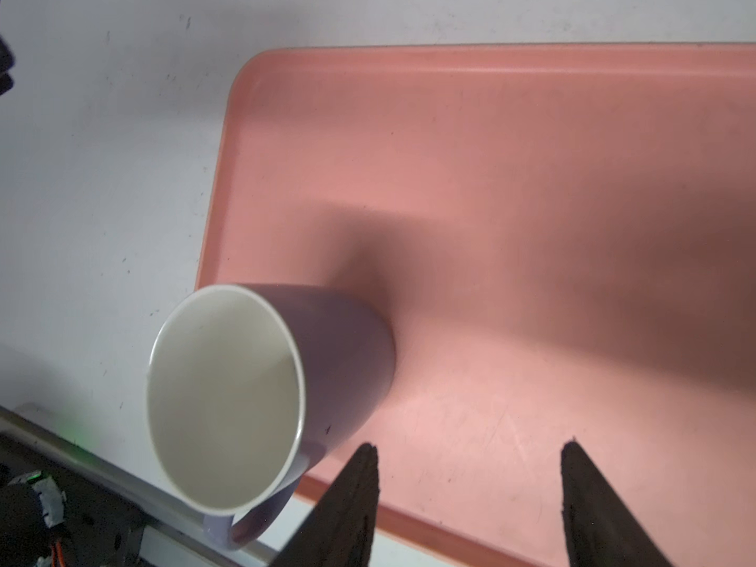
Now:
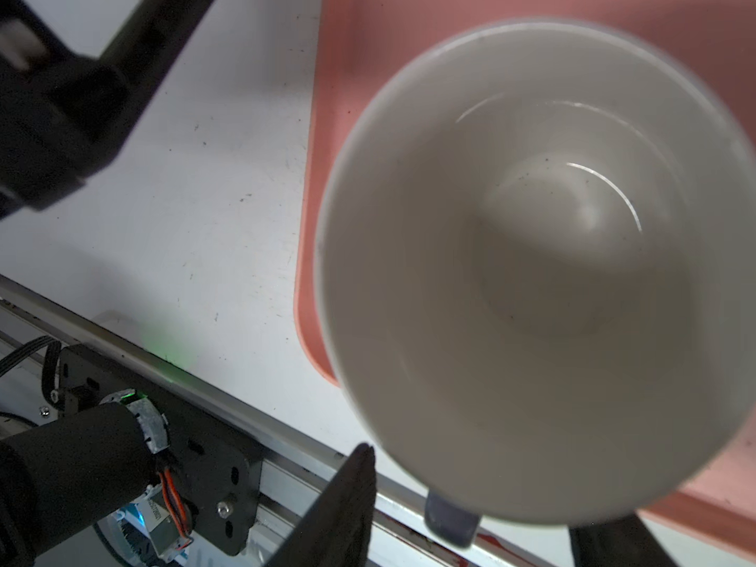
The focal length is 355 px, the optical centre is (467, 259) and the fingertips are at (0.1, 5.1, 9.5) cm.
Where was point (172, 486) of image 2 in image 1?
[61, 557]
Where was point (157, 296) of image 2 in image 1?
[74, 389]
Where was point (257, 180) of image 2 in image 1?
[163, 299]
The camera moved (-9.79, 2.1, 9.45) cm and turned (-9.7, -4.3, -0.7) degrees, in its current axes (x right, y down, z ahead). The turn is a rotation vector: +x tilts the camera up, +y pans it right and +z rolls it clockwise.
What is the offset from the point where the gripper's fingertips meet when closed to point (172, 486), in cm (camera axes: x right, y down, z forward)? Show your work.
In image 1: (61, 557)
Lens distortion: small, but non-square pixels can throw off triangulation
Depth by eye ≈ 22.6 cm
Right of the camera ≈ -18.9 cm
Down from the camera ≈ 13.6 cm
From the fingertips = (right, down, depth) - fingertips = (-18.9, 13.6, 22.6) - (0.1, 5.1, 9.5) = (-19.0, 8.5, 13.1) cm
Between the fingers? no
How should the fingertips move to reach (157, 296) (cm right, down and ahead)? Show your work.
In image 1: (74, 389)
Lens distortion: small, but non-square pixels can throw off triangulation
Depth by eye ≈ 24.3 cm
Right of the camera ≈ -21.3 cm
Down from the camera ≈ 2.4 cm
From the fingertips = (right, down, depth) - fingertips = (-21.3, 2.4, 24.3) - (0.1, 5.1, 9.5) = (-21.4, -2.7, 14.8) cm
Between the fingers? no
